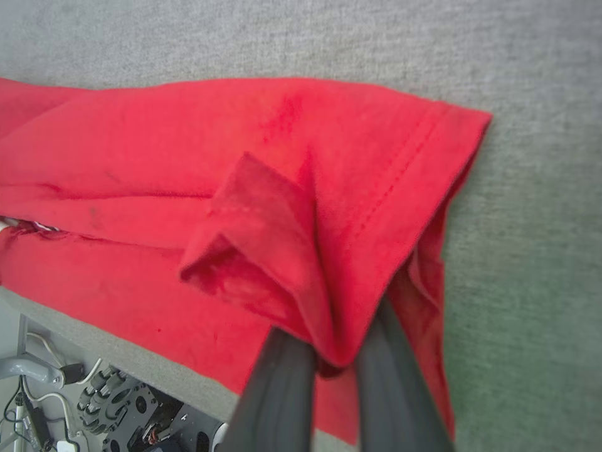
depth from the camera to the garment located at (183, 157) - 14.1 cm.
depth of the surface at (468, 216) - 9.4 cm.
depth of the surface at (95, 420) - 48.8 cm.
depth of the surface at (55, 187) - 20.1 cm.
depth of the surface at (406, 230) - 9.2 cm.
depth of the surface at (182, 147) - 14.2 cm.
